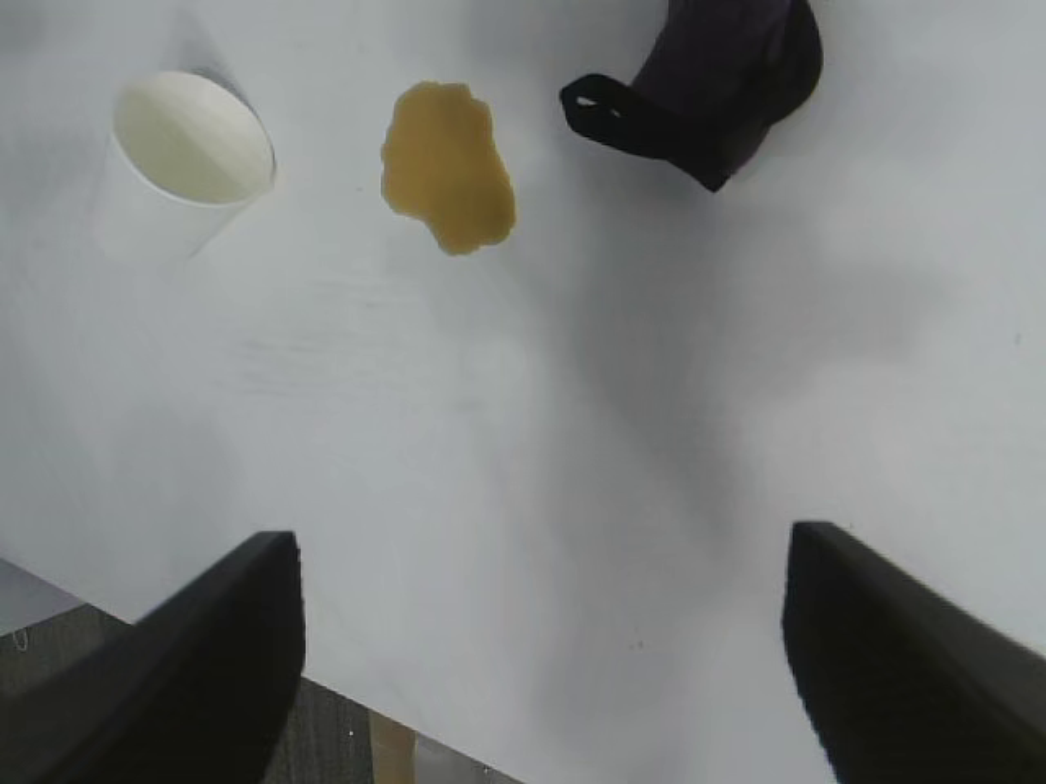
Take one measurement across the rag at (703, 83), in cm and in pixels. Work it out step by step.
Actual size ≈ 4.4 cm
Edges: (662, 32), (757, 148)
Size in pixels = √((757 − 662)² + (148 − 32)²) = 150 px
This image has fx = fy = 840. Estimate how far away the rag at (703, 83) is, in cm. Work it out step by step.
Depth = focal length × actual size / size in pixels = 840 × 4.4 / 150 = 24.6 cm
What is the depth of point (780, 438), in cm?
28.6
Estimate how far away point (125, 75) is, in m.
0.448
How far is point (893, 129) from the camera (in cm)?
25.5
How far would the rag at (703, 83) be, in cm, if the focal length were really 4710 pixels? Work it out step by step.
Depth = focal length × actual size / size in pixels = 4710 × 4.4 / 150 = 138.2 cm
